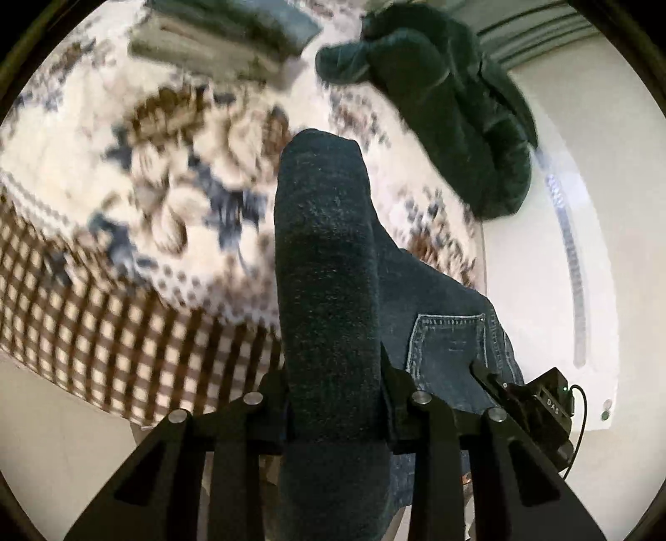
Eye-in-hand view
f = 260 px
Tell me how far into the scene the dark denim jeans at (325,258) sits, measured from the camera. Report lengths in cm. Tell me briefly. -> 8.6 cm from the camera.
Could you tell me how far apart the dark denim jeans at (325,258) and the surface at (488,177) really are? Report lengths in cm. Tell me briefly. -> Roughly 87.2 cm.
The surface at (134,300) — depth? Report lengths in cm. Tell me briefly. -> Somewhere near 21.6 cm.
i need the depth for the surface at (260,363)
Report lengths in cm. Tell me briefly. -> Close to 29.3 cm.
What is the depth value of the surface at (385,218)? Report lengths in cm. Answer in a sentence. -> It's about 47.0 cm away.
Give me the range from the camera to the surface at (270,65). Report lengths in cm. Answer in a sentence. -> The surface at (270,65) sits about 32.8 cm away.
